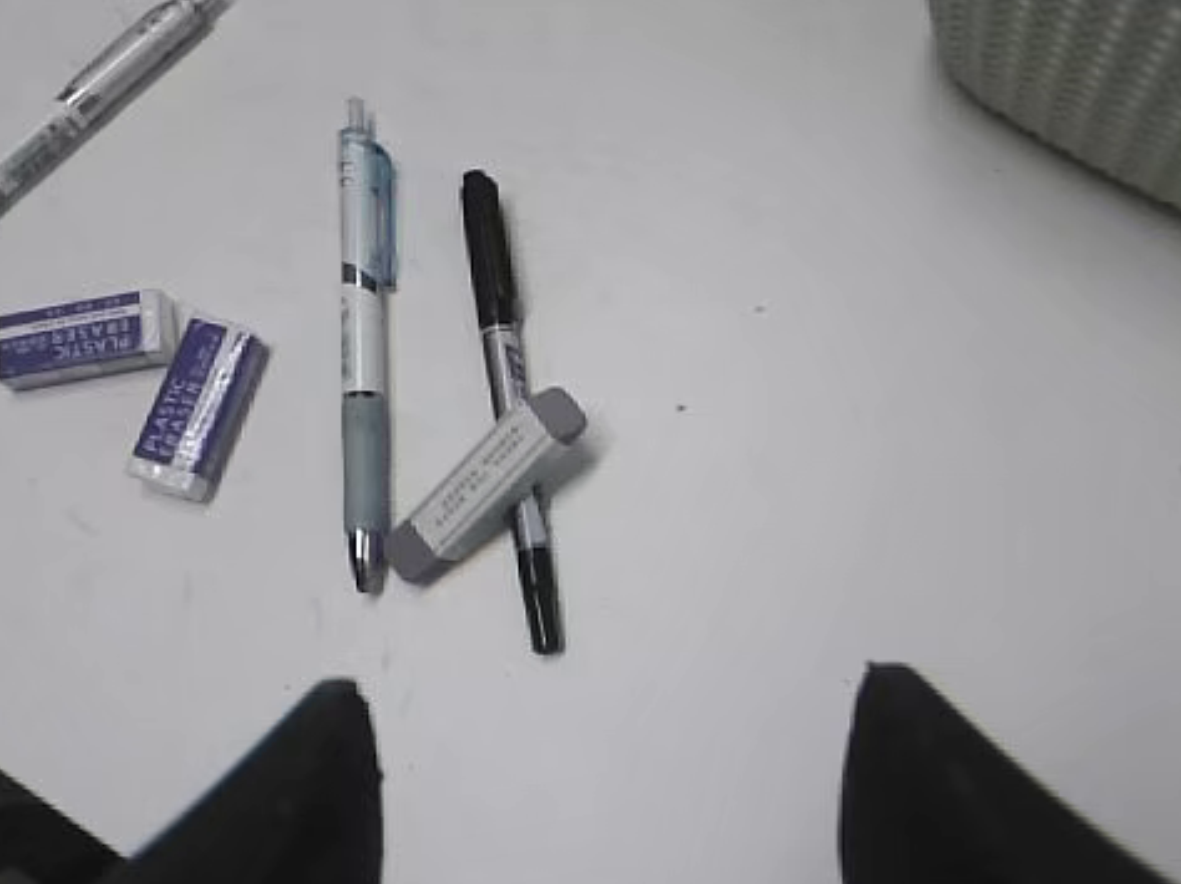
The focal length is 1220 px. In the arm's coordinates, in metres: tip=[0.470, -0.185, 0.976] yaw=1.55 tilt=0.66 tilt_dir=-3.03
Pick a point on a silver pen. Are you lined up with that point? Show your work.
Silver pen: pixel (362, 160)
Where the gripper would land if lowered vertically: (683, 781)
Error right in the picture ≈ -0.086 m
Error up in the picture ≈ 0.172 m
Picture right, in the arm's axes = (cos(yaw), sin(yaw)) = (cos(1.55), sin(1.55)) = (0.021, 1.000)
Picture up, in the arm's axes = (-sin(yaw), cos(yaw)) = (-1.000, 0.021)
Move = error right × picture right + error up × picture up = -0.086 × (0.021, 1.000) + 0.172 × (-1.000, 0.021) = (-0.174, -0.082) m
New position = tip + move = (0.470, -0.185) + (-0.174, -0.082) = (0.296, -0.267) m
Length of the move = √((-0.174)² + (-0.082)²) = 0.192 m
Lined up (within 0.02 m)? 0.192 ≥ 0.02, so no
